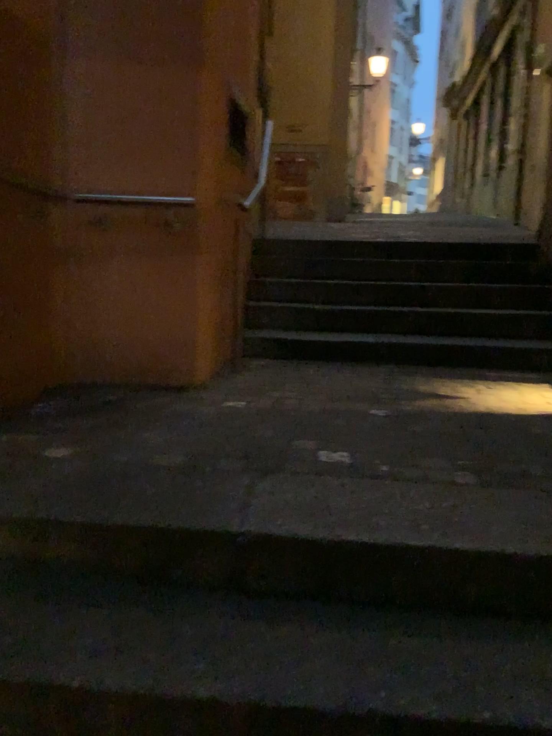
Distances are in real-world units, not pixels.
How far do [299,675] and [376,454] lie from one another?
913 mm

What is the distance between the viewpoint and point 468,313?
399 centimetres

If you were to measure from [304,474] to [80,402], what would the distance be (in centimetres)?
115

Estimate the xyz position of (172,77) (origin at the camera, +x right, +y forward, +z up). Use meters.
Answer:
(-0.44, 2.62, 1.21)

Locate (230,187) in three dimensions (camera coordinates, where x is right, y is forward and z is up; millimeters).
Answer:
(-249, 3402, 961)

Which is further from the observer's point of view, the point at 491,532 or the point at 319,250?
the point at 319,250

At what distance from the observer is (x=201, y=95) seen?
9.04 feet

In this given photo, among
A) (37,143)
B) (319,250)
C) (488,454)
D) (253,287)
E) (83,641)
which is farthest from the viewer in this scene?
(319,250)

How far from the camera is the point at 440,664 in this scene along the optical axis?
1.24 metres

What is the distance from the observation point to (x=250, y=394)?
8.96 feet

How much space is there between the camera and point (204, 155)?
9.12 feet

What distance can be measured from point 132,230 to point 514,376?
2.10m

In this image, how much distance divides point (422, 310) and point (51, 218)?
2.32 metres

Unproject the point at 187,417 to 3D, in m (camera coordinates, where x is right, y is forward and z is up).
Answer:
(-0.34, 2.34, -0.22)

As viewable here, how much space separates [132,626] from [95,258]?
1.80 meters

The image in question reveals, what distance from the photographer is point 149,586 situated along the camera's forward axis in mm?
1451

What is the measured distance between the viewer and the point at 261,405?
8.33 feet

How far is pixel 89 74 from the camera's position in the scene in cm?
260

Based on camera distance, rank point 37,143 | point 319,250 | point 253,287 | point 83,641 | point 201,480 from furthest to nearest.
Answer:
1. point 319,250
2. point 253,287
3. point 37,143
4. point 201,480
5. point 83,641

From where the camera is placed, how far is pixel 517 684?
3.89 ft

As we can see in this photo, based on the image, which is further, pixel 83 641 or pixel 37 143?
pixel 37 143

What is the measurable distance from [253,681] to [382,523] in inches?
19.9

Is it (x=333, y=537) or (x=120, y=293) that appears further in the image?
(x=120, y=293)
